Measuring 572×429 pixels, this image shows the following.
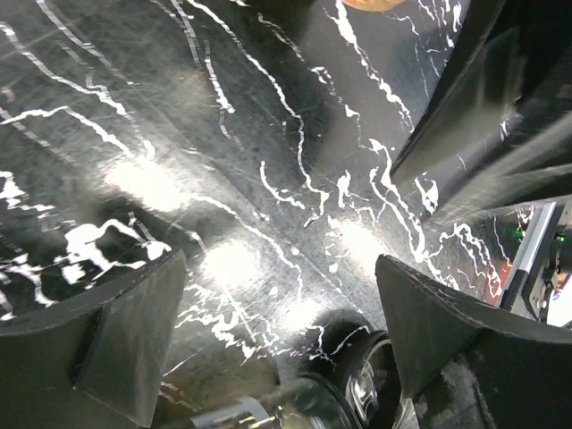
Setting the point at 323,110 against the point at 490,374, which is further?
the point at 323,110

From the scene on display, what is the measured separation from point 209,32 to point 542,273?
50.4 cm

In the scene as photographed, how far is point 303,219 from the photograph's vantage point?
0.213 m

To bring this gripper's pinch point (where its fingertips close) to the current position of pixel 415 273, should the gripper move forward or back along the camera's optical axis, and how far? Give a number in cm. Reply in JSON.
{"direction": "back", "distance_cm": 3.2}

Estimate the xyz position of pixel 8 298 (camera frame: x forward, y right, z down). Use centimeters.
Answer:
(13.0, -10.6, 3.1)

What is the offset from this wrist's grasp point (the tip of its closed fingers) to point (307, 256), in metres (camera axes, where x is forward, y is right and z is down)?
(0.069, 0.015, 0.005)

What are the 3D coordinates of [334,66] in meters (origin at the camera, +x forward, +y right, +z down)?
(0.214, 0.029, -0.093)

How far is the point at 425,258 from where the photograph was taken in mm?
301

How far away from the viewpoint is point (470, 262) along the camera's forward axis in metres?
0.351

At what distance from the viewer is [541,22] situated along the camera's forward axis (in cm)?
14.4

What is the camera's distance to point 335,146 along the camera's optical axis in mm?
222

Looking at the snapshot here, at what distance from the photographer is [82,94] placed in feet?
0.451

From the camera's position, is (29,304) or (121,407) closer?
(121,407)

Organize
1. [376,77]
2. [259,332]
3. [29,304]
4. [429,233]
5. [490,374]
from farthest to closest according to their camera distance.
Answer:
[429,233]
[376,77]
[259,332]
[29,304]
[490,374]

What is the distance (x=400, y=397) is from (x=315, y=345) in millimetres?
101

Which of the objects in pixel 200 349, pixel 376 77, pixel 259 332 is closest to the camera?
pixel 200 349

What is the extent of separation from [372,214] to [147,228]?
0.510 feet

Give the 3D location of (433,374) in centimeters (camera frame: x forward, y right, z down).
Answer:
(9.5, 4.0, 4.3)

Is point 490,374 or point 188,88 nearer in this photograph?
point 490,374

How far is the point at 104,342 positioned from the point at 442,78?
0.173m

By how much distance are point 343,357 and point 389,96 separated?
18.9 cm

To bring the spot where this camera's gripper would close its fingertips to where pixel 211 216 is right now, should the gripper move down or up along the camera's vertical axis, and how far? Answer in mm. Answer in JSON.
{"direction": "up", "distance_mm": 20}

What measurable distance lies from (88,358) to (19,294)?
8.3 cm

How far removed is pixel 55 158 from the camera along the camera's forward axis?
0.441 feet

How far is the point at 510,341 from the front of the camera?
63 millimetres

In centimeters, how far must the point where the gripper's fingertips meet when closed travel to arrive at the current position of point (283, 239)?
5.7

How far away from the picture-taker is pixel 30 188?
131mm
